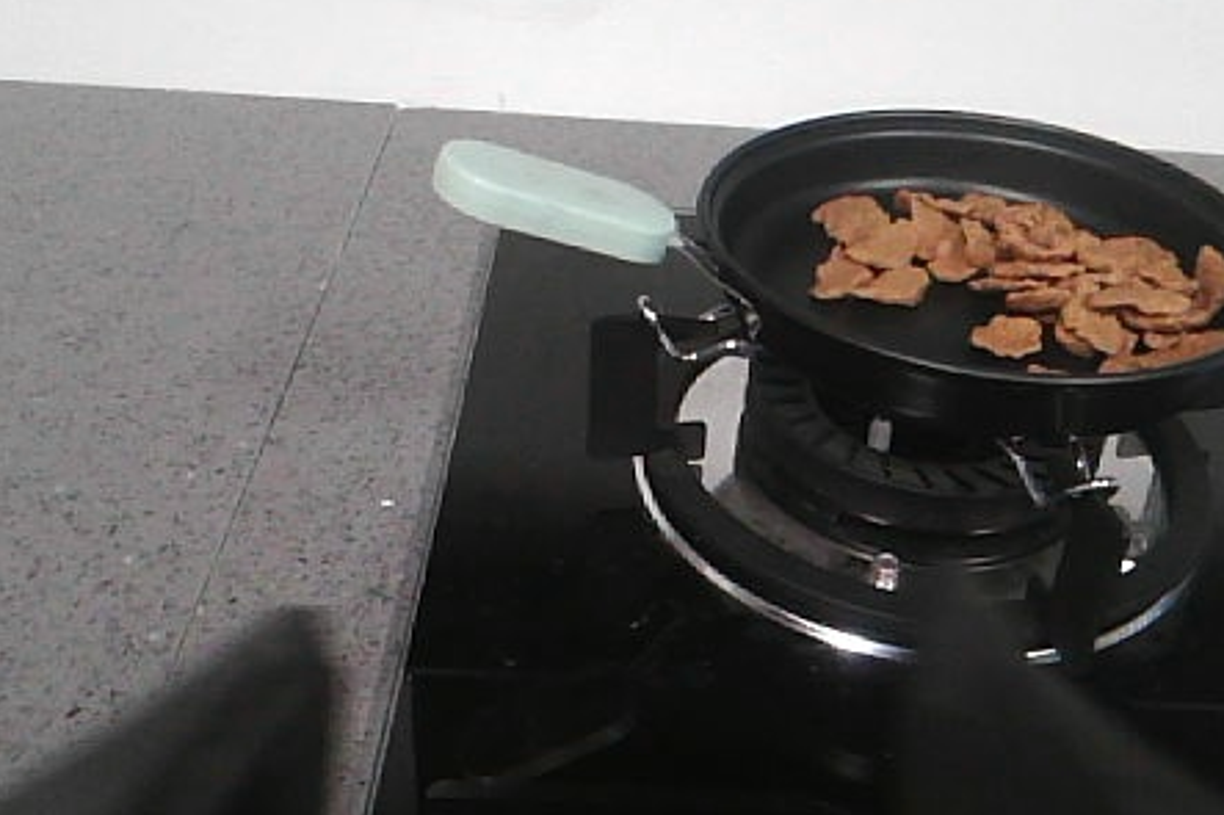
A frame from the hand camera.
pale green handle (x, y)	(556, 205)
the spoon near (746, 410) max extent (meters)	not in this picture
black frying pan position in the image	(985, 288)
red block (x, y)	not in this picture
